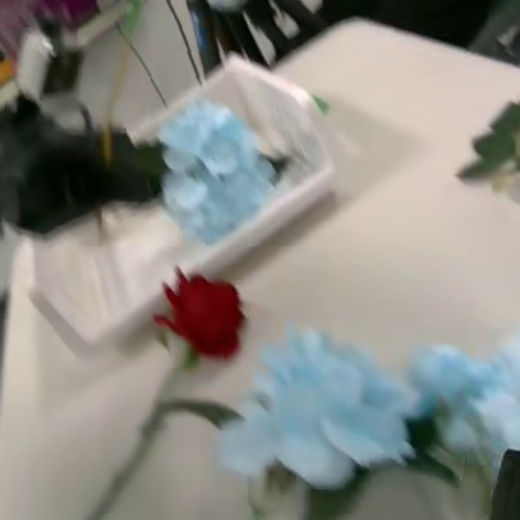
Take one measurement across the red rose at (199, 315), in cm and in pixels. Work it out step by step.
Real size ~ 7.0 cm
Edges: (170, 307), (240, 326)
Size in the image = sqrt((240 - 170)**2 + (326 - 307)**2) = 73 px
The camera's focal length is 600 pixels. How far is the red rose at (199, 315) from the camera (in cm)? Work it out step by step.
Distance from the camera = focal length * real size / size in the image = 600 * 7.0 / 73 = 57.5 cm
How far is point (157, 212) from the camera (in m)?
0.854
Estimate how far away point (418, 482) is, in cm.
38.4
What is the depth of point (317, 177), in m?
0.652
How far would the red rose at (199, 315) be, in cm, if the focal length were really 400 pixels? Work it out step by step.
Distance from the camera = focal length * real size / size in the image = 400 * 7.0 / 73 = 38.4 cm
